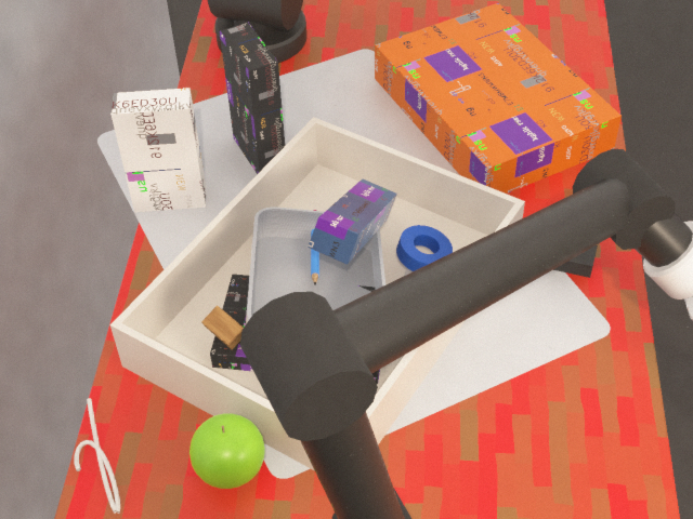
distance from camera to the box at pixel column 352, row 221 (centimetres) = 115.5
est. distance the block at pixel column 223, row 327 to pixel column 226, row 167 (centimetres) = 32.3
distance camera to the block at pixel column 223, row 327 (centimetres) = 117.4
